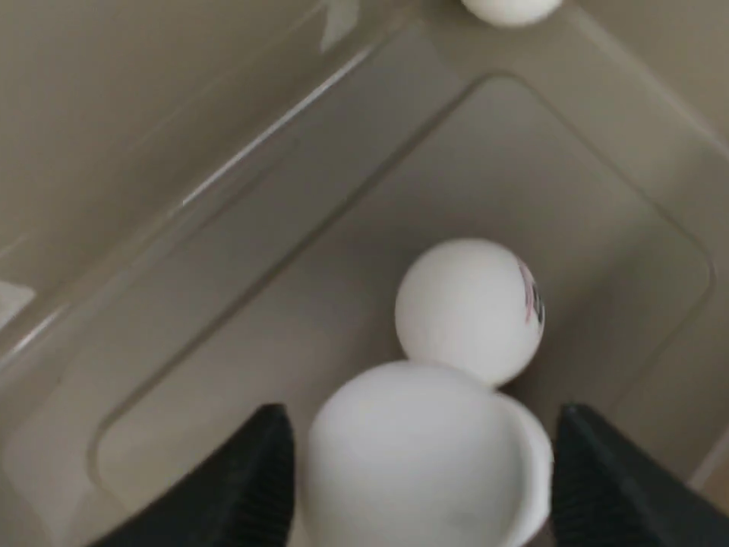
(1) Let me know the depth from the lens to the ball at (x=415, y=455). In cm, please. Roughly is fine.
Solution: 10 centimeters
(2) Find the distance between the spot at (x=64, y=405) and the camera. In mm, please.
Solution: 182 millimeters
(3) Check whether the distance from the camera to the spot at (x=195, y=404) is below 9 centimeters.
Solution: No
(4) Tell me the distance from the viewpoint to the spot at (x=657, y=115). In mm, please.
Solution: 219 millimeters
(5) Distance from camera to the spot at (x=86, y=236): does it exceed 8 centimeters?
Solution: Yes
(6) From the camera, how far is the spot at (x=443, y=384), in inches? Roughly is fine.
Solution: 4 inches
